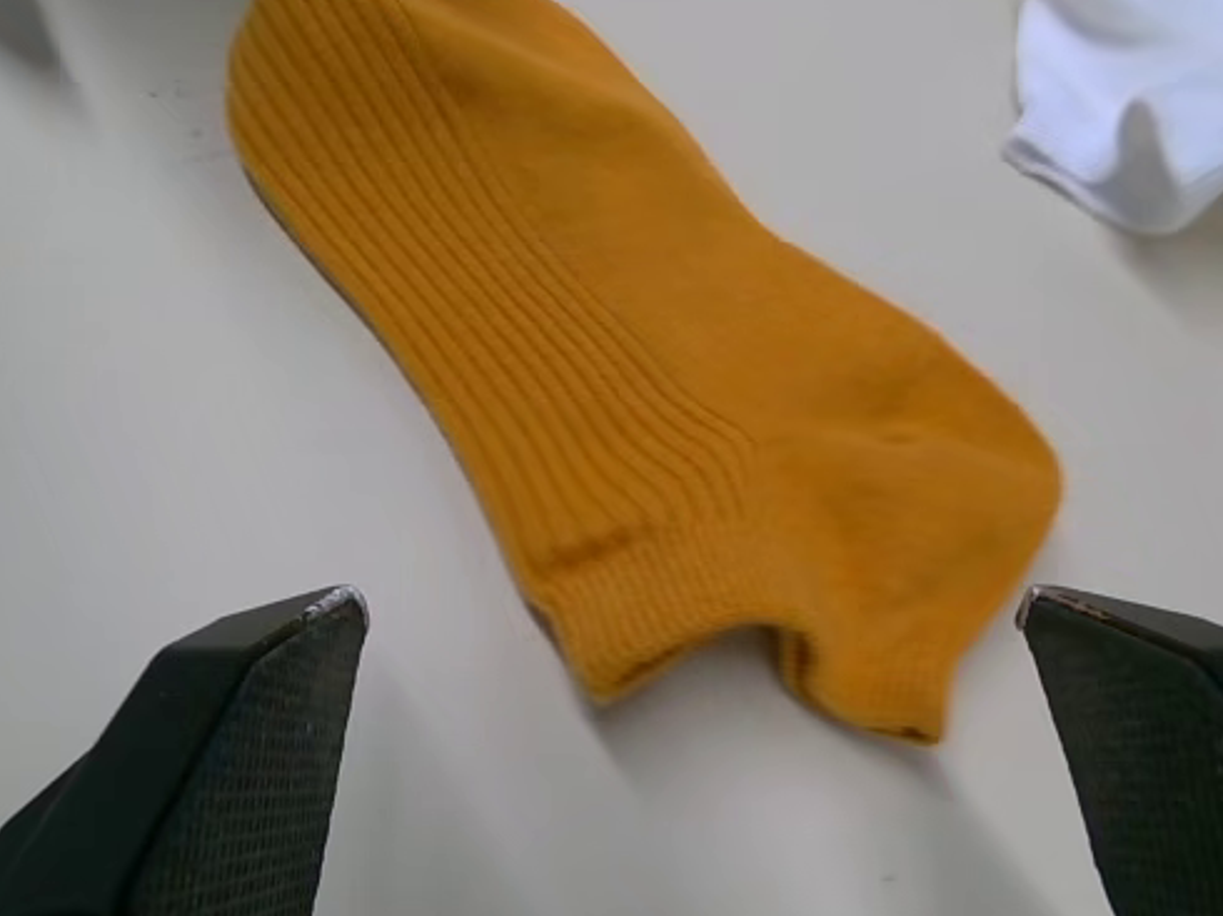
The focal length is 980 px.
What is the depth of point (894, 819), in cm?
13.9
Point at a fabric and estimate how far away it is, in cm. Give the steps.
Pixel: (710, 440)
Endpoints: (236, 51), (949, 677)
Apparent size = √((949 - 236)² + (677 - 51)²) = 949 px
Real size ≈ 15.5 cm
Distance = focal length × real size / apparent size = 980 × 15.5 / 949 = 16.0 cm
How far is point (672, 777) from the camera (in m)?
0.134
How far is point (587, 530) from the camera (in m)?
0.140
